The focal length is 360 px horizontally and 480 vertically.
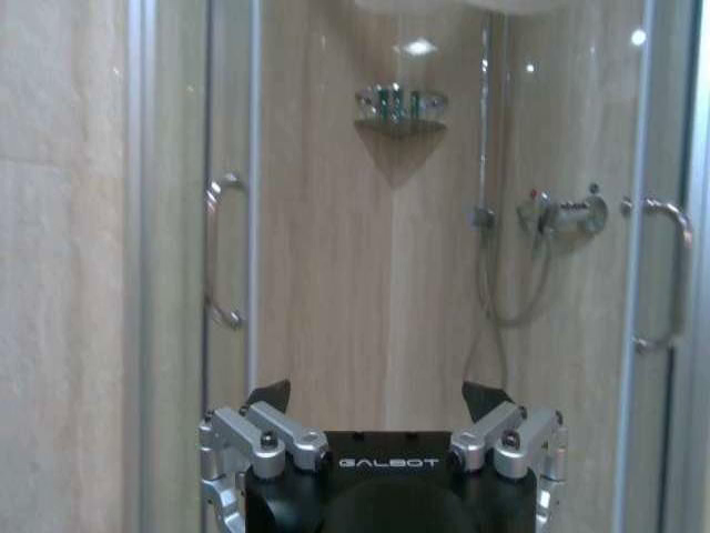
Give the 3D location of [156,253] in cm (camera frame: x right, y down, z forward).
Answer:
(-41.2, -2.7, 72.7)

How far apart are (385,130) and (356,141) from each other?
0.413 feet

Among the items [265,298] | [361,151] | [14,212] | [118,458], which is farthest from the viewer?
[361,151]

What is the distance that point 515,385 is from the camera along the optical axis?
3.109 ft

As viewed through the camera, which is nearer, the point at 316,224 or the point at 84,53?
the point at 84,53

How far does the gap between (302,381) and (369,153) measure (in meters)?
0.571

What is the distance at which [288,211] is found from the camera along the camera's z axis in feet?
3.222

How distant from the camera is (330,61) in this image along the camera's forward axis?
104.5 centimetres

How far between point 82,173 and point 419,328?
906mm

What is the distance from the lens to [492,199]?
99.7 centimetres

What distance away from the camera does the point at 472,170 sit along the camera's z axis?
1.044 m

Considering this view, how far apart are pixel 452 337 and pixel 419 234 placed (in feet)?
0.870

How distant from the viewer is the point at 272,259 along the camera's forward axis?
37.61 inches

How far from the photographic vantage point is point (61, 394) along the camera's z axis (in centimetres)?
65.2

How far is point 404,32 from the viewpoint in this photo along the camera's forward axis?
1.219 m

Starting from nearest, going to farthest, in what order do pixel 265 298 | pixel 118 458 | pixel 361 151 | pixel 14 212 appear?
pixel 14 212 → pixel 118 458 → pixel 265 298 → pixel 361 151

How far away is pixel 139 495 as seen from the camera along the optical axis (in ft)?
2.264

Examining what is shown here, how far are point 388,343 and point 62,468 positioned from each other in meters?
0.882

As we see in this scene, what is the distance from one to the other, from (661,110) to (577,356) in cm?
42.6

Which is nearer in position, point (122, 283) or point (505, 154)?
point (122, 283)

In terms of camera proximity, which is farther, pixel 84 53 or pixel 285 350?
pixel 285 350

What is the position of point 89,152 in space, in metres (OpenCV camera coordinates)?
(-0.498, -0.163, 0.659)

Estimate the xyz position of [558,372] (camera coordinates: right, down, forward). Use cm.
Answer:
(48.2, 18.4, 87.6)
